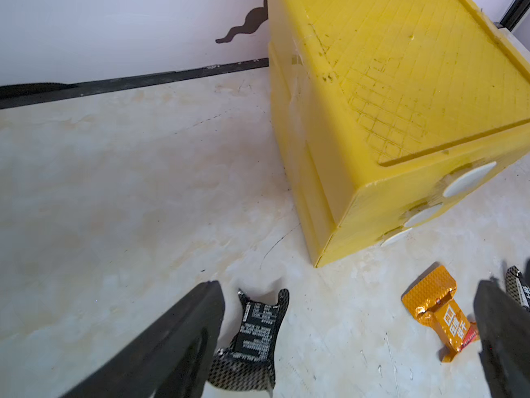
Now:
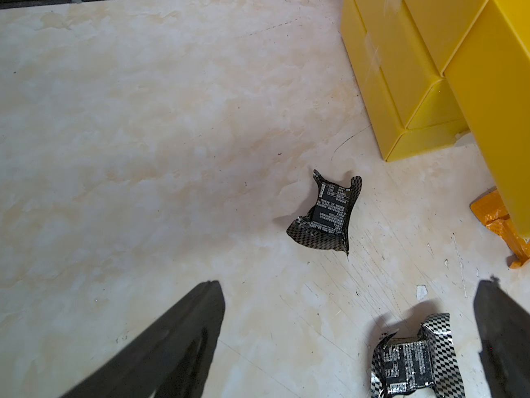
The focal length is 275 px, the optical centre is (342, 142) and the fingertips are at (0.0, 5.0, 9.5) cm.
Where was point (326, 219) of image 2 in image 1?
[250, 348]
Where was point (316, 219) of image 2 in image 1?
[240, 349]
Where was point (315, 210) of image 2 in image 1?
[238, 339]
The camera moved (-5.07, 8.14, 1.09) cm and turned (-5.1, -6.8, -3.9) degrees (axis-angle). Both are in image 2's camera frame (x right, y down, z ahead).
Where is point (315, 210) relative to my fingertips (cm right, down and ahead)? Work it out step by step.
Match in image 1: (238, 339)
Lens distortion: small, but non-square pixels can throw off triangulation
Depth ≈ 27.7 cm
Right of the camera ≈ -2.7 cm
Down from the camera ≈ 6.5 cm
From the fingertips = (right, down, depth) − fingertips = (-2.7, 6.5, 27.7) − (0.0, 5.0, 9.5) = (-2.7, 1.5, 18.2) cm
Would closing now pinch that exact spot? no
